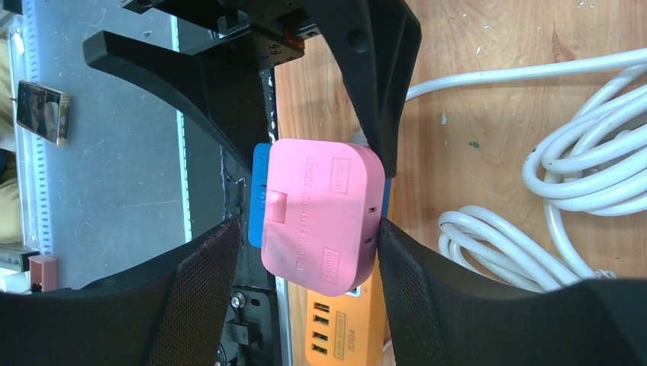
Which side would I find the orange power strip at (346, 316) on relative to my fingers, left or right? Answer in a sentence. To line up with the orange power strip at (346, 316), the gripper must shift right.
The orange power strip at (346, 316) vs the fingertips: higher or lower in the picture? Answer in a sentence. In the picture, the orange power strip at (346, 316) appears lower than the fingertips.
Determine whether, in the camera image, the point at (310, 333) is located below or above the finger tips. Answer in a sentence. The point at (310, 333) appears below the finger tips in the camera image.
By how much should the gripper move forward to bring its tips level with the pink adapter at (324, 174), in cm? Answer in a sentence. For the fingertips to be even with the pink adapter at (324, 174), the arm must advance 1 centimeter.
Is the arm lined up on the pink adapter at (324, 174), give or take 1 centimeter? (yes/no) No.
